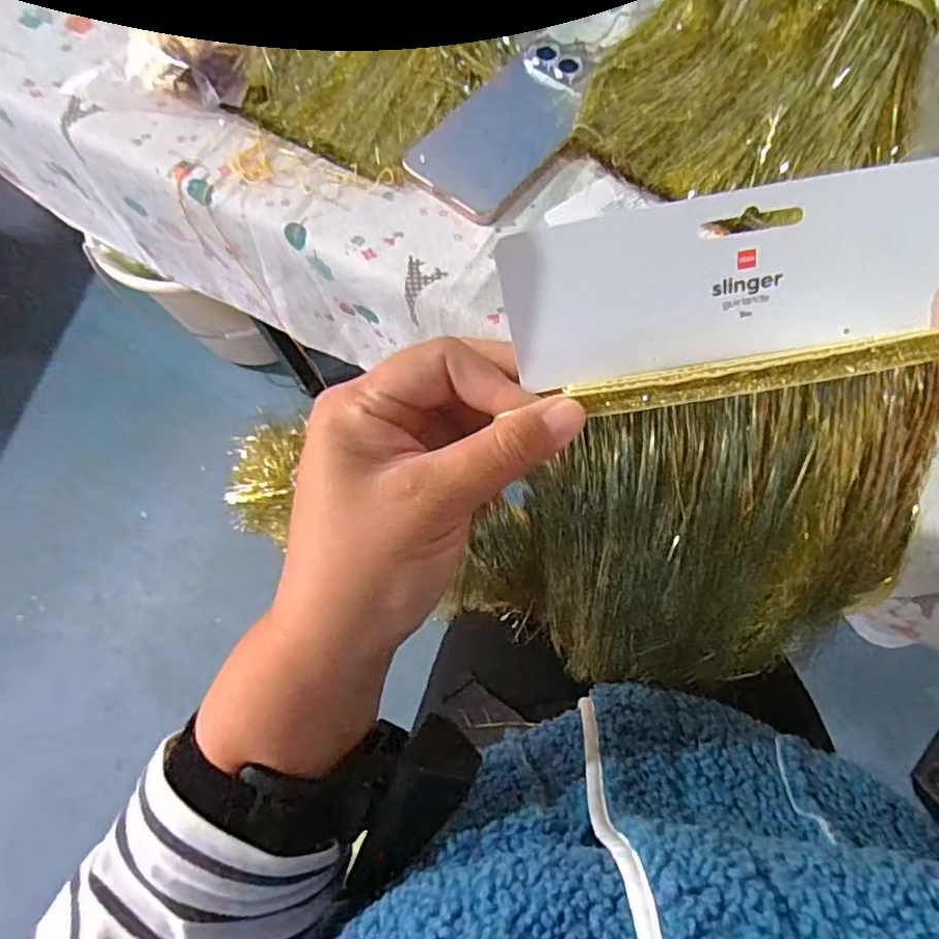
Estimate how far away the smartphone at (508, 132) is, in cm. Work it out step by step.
Edges: (432, 195), (588, 57)
Physical span across the line of sight ≈ 13.9 cm
Span in the image = √((588 − 432)² + (195 − 57)²) = 208 px
Focal length ≈ 620 px
Depth = focal length × physical span ÷ span in the image = 620 × 13.9 ÷ 208 = 41.4 cm
